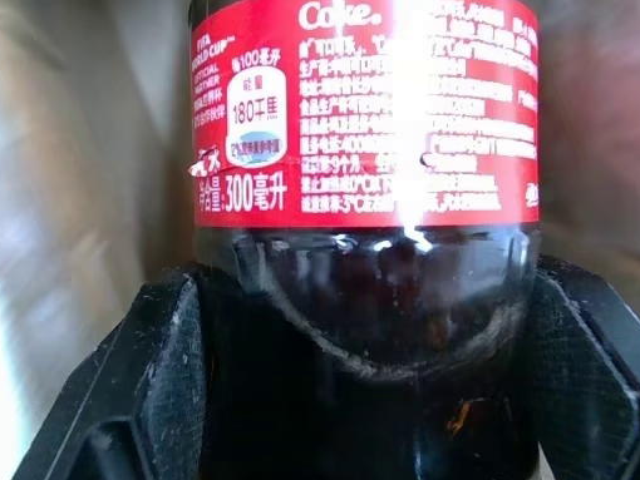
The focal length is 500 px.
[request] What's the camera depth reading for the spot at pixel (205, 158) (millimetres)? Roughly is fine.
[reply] About 74 millimetres.
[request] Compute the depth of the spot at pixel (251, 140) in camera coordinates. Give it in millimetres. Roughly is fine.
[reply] About 68 millimetres.
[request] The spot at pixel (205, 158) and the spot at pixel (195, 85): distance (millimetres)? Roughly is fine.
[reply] About 13 millimetres.
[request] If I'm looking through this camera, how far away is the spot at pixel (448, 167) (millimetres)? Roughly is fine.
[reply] About 65 millimetres.
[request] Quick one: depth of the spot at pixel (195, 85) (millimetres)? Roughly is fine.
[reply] About 78 millimetres.
